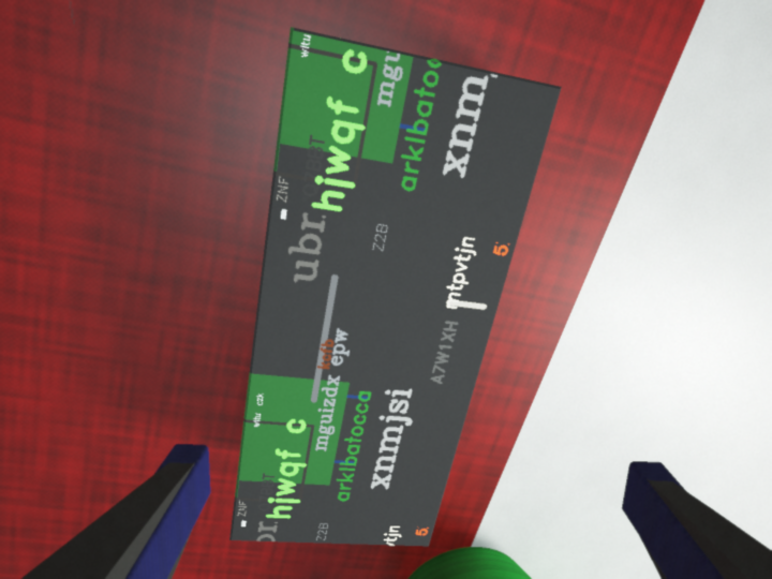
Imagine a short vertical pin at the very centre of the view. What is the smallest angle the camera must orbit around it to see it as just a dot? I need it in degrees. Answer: 24 degrees.
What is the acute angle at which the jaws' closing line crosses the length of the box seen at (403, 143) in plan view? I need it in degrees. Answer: 81 degrees.
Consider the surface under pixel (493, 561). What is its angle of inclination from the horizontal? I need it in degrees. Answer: 72 degrees.
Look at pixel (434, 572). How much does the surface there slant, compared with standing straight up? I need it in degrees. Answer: 18 degrees.
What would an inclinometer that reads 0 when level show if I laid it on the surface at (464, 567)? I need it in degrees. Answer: 72 degrees.
